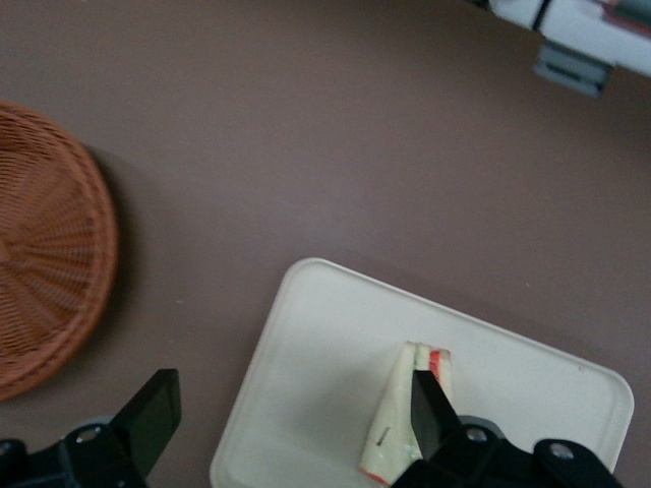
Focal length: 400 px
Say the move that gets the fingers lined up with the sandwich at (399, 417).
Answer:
0.084 meters to the right, then 0.153 meters down
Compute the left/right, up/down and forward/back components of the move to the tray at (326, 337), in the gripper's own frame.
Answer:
0.011 meters to the right, then 0.077 meters down, then 0.232 meters forward
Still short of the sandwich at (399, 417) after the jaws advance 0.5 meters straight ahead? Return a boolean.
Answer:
False
